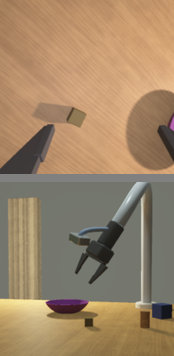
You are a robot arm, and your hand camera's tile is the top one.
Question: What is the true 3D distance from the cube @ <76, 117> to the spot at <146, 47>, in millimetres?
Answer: The distance is about 223 millimetres.

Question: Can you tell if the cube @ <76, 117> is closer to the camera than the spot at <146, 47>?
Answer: yes

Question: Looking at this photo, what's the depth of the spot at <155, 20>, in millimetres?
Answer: Looks like 292 millimetres.

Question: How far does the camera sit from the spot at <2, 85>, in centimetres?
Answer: It's about 22.4 centimetres away.

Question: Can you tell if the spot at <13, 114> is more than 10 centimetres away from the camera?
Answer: yes

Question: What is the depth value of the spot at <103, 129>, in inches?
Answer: The spot at <103, 129> sits about 10.2 inches away.

